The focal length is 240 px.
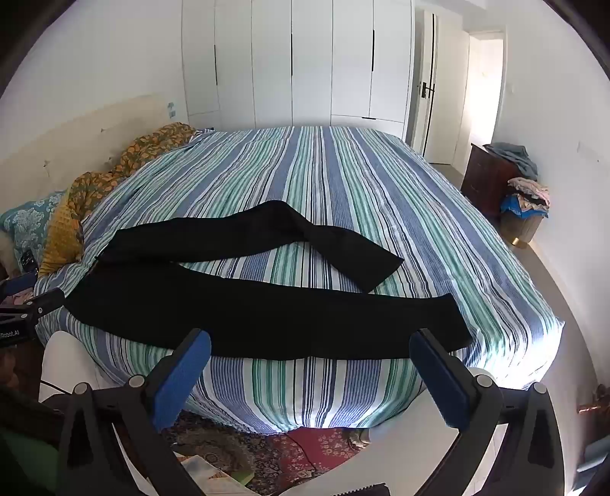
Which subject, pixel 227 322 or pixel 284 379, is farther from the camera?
pixel 227 322

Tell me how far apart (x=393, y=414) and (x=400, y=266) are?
12.14 inches

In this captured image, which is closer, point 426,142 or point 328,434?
point 328,434

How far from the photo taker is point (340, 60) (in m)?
1.629

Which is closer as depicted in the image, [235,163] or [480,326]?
[480,326]

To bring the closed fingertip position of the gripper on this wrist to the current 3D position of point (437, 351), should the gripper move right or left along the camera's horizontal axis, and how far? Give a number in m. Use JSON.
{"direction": "right", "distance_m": 0.055}

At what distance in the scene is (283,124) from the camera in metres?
2.122

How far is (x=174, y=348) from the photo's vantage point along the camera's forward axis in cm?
32.1

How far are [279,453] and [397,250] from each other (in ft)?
2.243

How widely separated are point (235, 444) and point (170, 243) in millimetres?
640

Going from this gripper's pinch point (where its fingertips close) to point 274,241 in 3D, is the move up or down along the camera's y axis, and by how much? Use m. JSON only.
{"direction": "up", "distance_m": 0.084}

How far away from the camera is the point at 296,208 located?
66.8 cm

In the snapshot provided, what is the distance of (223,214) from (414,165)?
0.888 metres

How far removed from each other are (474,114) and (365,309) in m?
3.205

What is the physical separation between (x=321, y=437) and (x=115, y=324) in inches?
24.85

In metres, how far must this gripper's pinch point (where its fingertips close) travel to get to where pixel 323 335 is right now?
0.225

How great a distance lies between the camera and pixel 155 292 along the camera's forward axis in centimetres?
41.4

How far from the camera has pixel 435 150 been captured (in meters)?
2.421

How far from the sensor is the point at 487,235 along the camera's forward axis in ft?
1.879

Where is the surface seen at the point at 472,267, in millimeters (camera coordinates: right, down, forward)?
(402, 14, 478)

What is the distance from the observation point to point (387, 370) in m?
0.311

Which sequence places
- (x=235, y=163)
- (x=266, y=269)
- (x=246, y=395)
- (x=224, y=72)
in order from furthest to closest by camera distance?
(x=224, y=72), (x=235, y=163), (x=266, y=269), (x=246, y=395)

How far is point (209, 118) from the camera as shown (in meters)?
2.025

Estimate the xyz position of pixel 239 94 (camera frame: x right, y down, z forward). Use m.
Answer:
(-0.707, -1.696, 1.879)

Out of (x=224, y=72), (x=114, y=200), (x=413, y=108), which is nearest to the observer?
(x=114, y=200)

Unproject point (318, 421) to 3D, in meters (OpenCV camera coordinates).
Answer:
(0.017, 0.293, 0.359)

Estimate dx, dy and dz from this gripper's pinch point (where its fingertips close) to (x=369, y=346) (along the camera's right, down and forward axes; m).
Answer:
(0.090, 0.089, 0.198)
